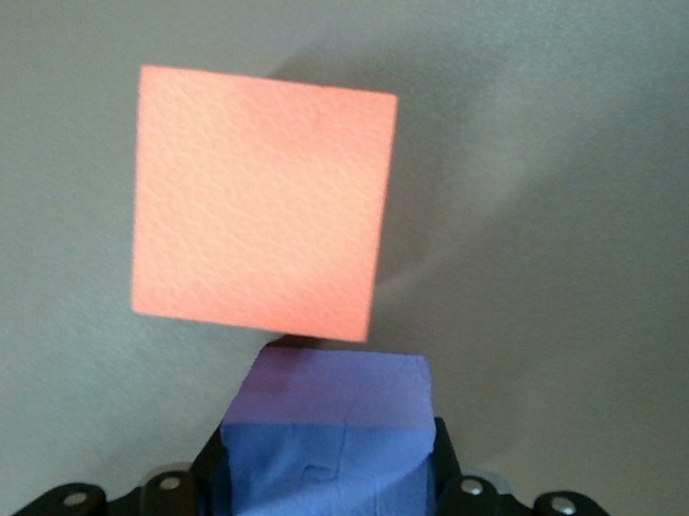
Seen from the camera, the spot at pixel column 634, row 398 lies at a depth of 18 centimeters.
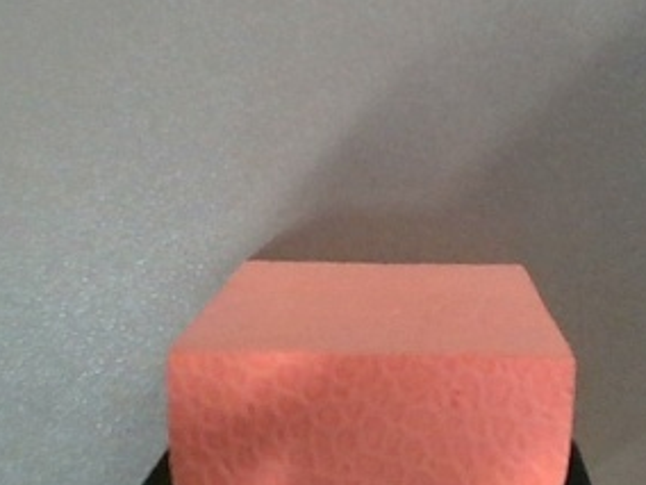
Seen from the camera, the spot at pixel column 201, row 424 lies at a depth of 14 centimeters.
